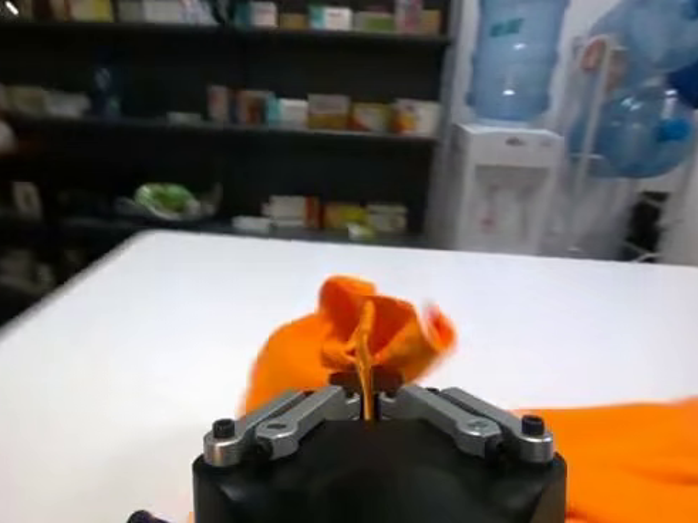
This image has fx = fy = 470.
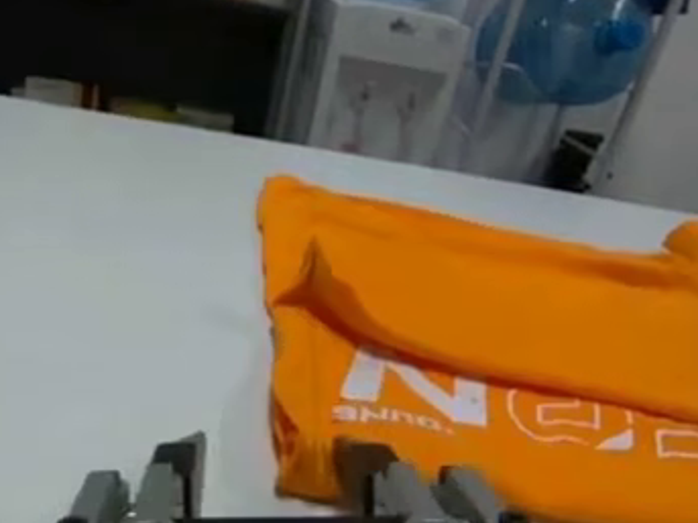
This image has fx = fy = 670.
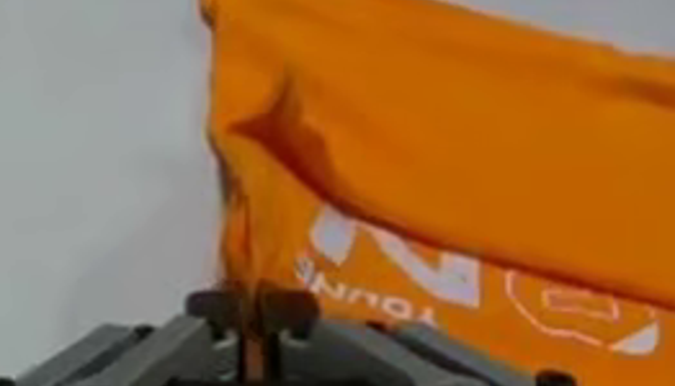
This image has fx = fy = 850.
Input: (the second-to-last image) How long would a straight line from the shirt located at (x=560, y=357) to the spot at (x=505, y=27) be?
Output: around 1.36 metres
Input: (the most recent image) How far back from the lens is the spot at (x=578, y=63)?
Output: around 0.48 metres
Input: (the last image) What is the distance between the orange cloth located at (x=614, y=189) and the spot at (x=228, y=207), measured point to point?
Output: around 0.19 metres
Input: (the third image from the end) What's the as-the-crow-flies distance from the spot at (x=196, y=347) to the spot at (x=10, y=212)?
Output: around 1.81 metres
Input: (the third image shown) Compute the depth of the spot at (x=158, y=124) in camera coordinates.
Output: around 0.33 metres
